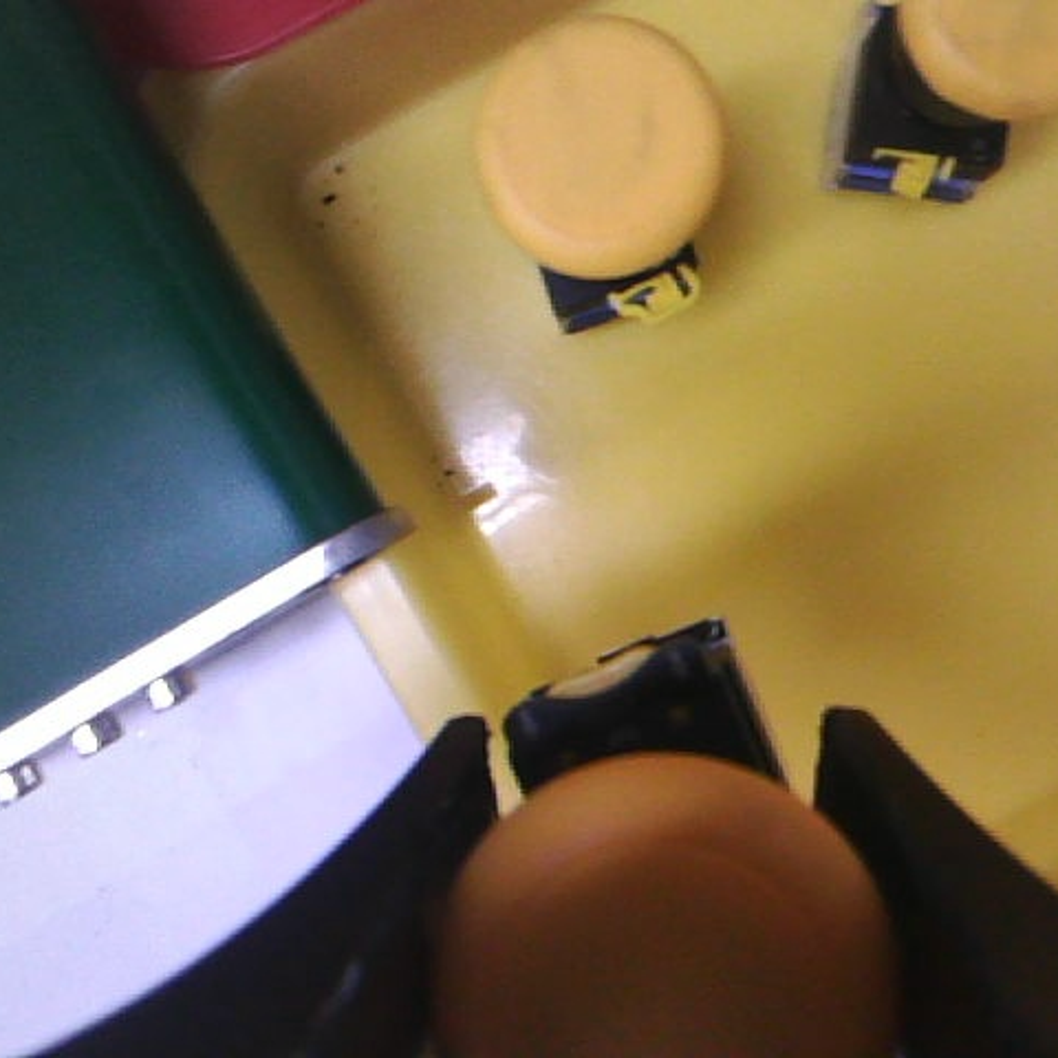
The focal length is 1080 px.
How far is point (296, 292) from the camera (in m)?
0.22
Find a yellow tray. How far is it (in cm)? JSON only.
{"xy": [1003, 463], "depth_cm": 24.4}
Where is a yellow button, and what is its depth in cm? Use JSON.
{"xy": [598, 122], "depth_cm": 16.4}
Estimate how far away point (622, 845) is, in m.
0.09
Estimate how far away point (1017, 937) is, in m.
0.07
